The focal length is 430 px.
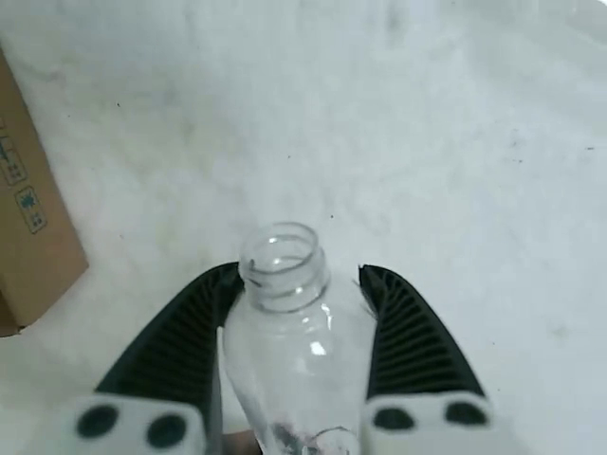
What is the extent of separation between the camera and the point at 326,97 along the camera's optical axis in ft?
0.616

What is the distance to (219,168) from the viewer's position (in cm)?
20.2

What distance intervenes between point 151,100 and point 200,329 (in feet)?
0.420

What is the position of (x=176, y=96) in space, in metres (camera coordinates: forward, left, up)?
(0.190, 0.060, 0.058)

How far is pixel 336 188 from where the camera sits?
20.3 centimetres

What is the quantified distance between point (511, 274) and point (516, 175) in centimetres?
5.2

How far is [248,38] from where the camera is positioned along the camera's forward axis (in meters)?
0.180

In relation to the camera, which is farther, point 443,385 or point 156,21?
point 156,21

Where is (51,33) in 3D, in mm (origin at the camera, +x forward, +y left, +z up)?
(182, 111, 83)

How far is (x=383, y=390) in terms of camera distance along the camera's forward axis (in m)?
0.086

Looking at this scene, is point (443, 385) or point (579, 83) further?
point (579, 83)

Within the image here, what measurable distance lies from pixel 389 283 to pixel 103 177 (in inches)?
6.02

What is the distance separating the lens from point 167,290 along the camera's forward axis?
0.749 feet

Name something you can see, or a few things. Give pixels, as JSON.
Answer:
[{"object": "open bottle", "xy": [285, 342]}]

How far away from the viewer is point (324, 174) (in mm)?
201

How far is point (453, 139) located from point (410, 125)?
0.069 ft

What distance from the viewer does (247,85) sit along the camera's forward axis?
0.187 meters
